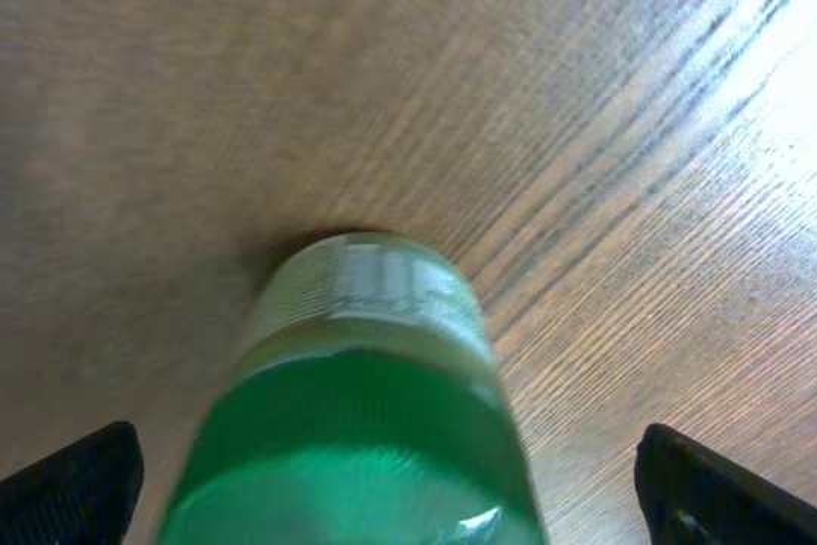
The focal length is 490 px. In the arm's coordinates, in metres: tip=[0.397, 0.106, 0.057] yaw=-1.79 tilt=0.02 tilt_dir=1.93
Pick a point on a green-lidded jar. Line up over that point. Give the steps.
Green-lidded jar: pixel (359, 451)
Where the gripper would land: (387, 299)
Offset right in the image ~ -0.002 m
Offset up in the image ~ 0.020 m (as if seen from straight overhead; perspective puts the point's pixel below the landing spot)
Image right, in the arm's axes = (cos(yaw), sin(yaw)) = (cos(-1.79), sin(-1.79)) = (-0.217, -0.976)
Image up, in the arm's axes = (-sin(yaw), cos(yaw)) = (0.976, -0.217)
Move = offset right * image right + offset up * image up = -0.002 * (-0.217, -0.976) + 0.020 * (0.976, -0.217) = (0.020, -0.002) m
Goal = tip + move = (0.397, 0.106) + (0.020, -0.002) = (0.417, 0.104) m
Length of the move = sqrt(0.020**2 + (-0.002)**2) = 0.02010 m
Lined up to begin with (within 0.02 m)? 0.02010 >= 0.02, so no
